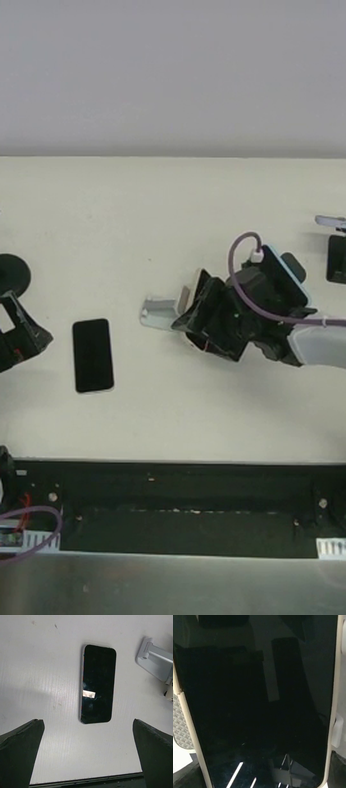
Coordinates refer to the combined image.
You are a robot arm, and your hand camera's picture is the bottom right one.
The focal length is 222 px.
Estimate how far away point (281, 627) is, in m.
0.092
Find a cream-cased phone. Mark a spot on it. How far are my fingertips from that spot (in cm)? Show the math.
Where the fingertips would meet: pixel (271, 755), depth ≈ 14.9 cm
Cream-cased phone: pixel (256, 707), depth ≈ 10.6 cm
Forward = object depth - fingertip depth = 10.6 - 14.9 = -4.3 cm
Right of the fingertips ≈ -0.7 cm
Down from the fingertips ≈ -2.8 cm
Distance = sqrt(forward^2 + right^2 + down^2) = sqrt((-4.3)^2 + (-0.7)^2 + (-2.8)^2) = 5.2 cm
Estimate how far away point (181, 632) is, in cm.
8.6
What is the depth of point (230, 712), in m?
0.105
